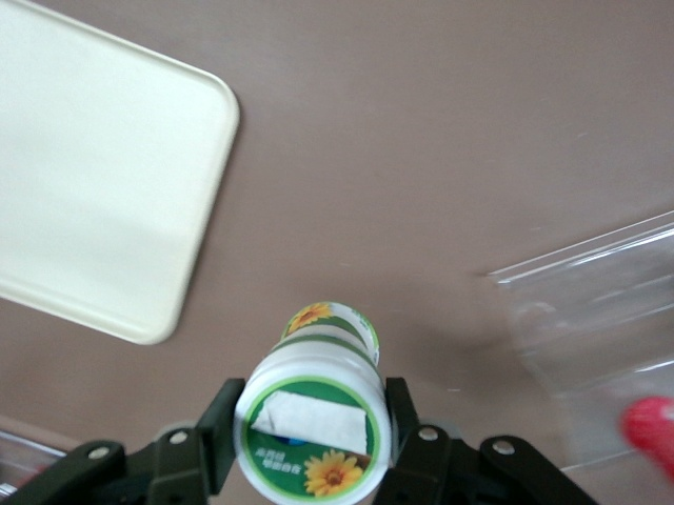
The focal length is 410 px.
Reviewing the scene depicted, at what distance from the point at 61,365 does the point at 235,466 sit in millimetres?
212

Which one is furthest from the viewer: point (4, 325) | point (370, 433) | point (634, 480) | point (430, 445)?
point (634, 480)

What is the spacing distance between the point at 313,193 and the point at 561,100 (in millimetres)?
243

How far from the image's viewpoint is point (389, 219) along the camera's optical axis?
0.388 m

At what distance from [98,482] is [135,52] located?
0.376m

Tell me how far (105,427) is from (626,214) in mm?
574

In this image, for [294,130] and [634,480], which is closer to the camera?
[294,130]

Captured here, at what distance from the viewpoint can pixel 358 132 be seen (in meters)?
0.373

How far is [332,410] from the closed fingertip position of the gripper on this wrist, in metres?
0.024

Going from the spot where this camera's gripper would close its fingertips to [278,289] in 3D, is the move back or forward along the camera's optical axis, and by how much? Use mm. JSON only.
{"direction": "forward", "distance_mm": 247}

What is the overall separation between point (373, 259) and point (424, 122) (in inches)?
5.36

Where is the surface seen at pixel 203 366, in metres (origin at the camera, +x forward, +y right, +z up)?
(0.418, -0.143, -0.118)

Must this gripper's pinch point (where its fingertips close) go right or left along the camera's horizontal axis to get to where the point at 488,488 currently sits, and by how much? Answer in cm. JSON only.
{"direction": "right", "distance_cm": 4.4}

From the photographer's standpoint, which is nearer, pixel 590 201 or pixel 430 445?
pixel 430 445

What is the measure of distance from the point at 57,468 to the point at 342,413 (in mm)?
77

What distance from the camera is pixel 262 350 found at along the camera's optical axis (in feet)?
1.360

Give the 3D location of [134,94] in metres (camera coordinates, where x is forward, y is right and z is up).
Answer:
(0.366, -0.189, 0.145)

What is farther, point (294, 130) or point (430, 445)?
point (294, 130)

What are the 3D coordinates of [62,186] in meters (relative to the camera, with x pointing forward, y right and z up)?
(0.382, -0.265, 0.063)

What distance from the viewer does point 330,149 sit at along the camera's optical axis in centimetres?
37.6

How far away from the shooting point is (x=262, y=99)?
1.206 ft

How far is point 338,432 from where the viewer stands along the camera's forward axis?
0.435 feet

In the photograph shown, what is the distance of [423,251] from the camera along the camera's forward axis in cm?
39.4

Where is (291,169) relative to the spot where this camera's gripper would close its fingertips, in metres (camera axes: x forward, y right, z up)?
(0.225, -0.038, 0.131)

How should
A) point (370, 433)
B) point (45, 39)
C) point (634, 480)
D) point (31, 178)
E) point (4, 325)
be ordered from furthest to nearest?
1. point (634, 480)
2. point (4, 325)
3. point (31, 178)
4. point (45, 39)
5. point (370, 433)

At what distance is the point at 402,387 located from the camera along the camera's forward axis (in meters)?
0.137

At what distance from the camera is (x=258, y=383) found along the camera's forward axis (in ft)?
0.439
